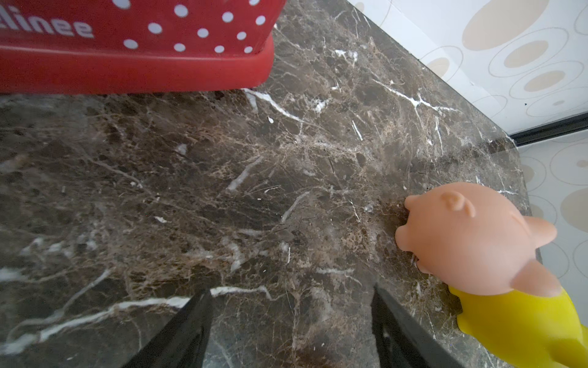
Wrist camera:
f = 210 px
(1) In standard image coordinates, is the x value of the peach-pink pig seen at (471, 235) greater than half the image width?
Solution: yes
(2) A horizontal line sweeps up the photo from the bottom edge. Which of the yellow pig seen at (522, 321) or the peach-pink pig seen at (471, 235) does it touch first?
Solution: the yellow pig
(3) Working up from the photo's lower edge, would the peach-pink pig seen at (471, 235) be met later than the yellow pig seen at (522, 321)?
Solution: yes
